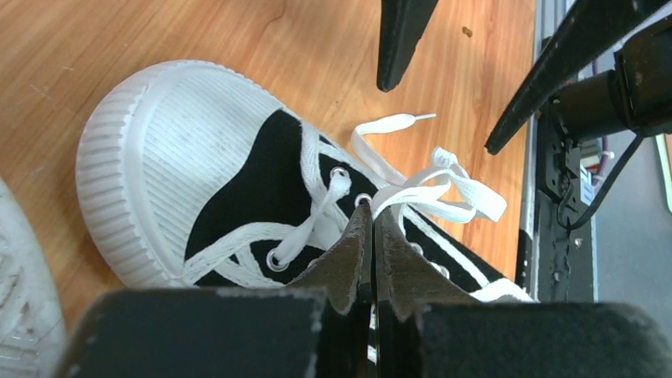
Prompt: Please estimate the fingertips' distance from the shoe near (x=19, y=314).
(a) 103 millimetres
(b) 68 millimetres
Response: a

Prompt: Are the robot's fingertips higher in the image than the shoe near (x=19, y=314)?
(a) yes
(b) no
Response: a

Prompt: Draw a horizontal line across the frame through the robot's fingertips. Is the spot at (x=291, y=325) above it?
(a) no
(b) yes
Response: a

